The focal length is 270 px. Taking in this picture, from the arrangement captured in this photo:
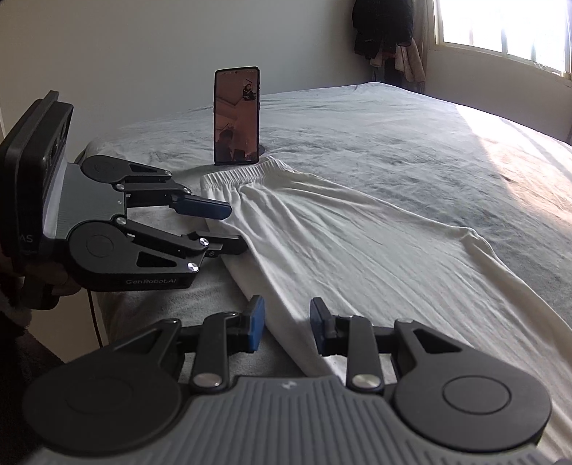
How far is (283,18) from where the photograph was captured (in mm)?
1561

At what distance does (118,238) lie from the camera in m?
0.147

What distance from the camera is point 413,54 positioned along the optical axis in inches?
74.56

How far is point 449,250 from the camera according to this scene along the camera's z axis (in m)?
0.205

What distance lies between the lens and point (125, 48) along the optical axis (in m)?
1.062

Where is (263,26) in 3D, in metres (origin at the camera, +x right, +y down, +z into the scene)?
(-0.162, -1.460, 1.511)

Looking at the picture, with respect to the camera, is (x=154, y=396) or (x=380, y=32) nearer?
(x=154, y=396)

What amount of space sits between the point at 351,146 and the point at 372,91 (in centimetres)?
109.6

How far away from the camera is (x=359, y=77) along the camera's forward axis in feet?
7.466

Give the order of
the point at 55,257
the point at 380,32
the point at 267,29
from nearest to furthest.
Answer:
the point at 55,257, the point at 267,29, the point at 380,32

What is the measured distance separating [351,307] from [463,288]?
0.304ft

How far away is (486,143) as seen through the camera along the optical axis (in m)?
0.528

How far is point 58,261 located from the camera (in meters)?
0.122

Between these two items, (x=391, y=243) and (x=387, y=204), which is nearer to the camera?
(x=391, y=243)

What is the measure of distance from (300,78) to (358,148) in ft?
5.945

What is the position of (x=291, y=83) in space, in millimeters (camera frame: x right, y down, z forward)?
(40, -1155, 1878)

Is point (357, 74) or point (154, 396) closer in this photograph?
point (154, 396)

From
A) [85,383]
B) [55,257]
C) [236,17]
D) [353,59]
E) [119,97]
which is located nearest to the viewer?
[85,383]

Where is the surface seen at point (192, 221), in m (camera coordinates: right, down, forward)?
(-0.095, -0.011, 0.264)

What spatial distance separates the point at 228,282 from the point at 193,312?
0.118ft

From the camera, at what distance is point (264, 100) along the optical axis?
1.023 metres

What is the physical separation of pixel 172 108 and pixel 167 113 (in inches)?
1.67

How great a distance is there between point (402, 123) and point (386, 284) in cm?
59.9
